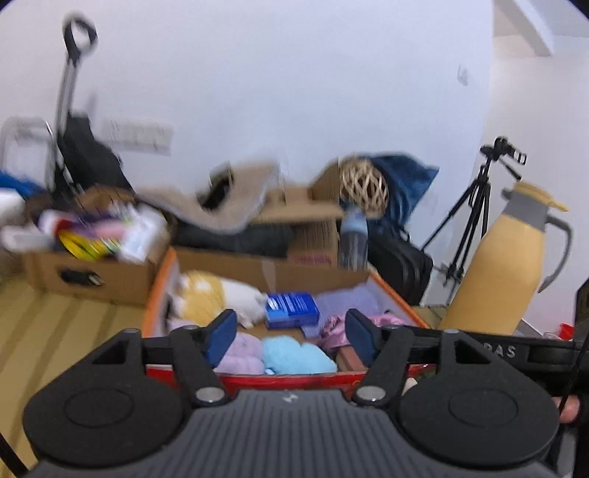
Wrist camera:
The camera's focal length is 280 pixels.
Checking the wicker ball at pixel [362, 188] against the orange-rimmed cardboard box at pixel [390, 294], the farther from the camera turns out to be the wicker ball.
The estimated depth of the tripod at pixel [475, 221] from the camera is 954 millimetres.
Seen from the camera, of the bottle at pixel [353, 239] and the light blue plush at pixel [294, 355] the further one is the bottle.
For the surface at [417, 286] versus the tall yellow jug at pixel [504, 272], the deeper object is the surface at [417, 286].
From the camera's viewpoint, the closer of the cluttered cardboard box at pixel [92, 272] and the surface at [246, 54] is the cluttered cardboard box at pixel [92, 272].
Straight-line distance, the cluttered cardboard box at pixel [92, 272] to the bottle at pixel [353, 239]: 541 millimetres.
